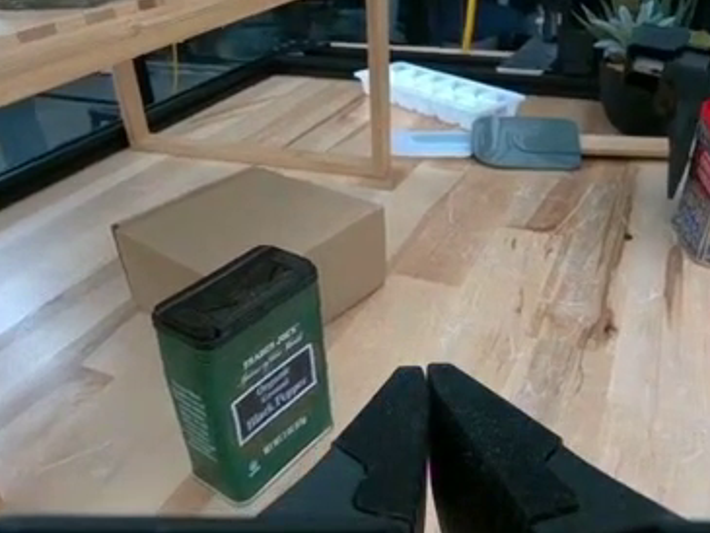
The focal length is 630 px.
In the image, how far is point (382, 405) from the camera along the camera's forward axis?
0.280 ft

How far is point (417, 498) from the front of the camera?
64mm

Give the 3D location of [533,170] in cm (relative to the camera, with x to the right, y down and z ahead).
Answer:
(14.8, -7.9, 52.5)

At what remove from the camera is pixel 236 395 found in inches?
8.96

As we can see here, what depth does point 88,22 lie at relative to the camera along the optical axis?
223 millimetres

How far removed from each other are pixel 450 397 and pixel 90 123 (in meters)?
0.637

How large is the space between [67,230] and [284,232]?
0.228 metres

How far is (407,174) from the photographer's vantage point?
53.2 centimetres

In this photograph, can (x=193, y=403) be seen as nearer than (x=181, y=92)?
Yes

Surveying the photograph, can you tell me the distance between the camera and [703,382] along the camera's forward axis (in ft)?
0.970

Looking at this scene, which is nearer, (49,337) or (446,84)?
(49,337)

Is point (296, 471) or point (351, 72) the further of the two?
point (351, 72)

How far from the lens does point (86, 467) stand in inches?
10.67

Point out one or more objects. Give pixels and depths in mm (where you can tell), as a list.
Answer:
- dark green tin [242,372]: 227 mm
- cardboard box [253,242]

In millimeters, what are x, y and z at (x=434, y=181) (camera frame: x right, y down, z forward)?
(64, -68, 513)

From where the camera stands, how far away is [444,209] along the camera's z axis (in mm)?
470

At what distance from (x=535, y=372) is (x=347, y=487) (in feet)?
0.864

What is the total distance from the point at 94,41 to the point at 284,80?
60.1 cm
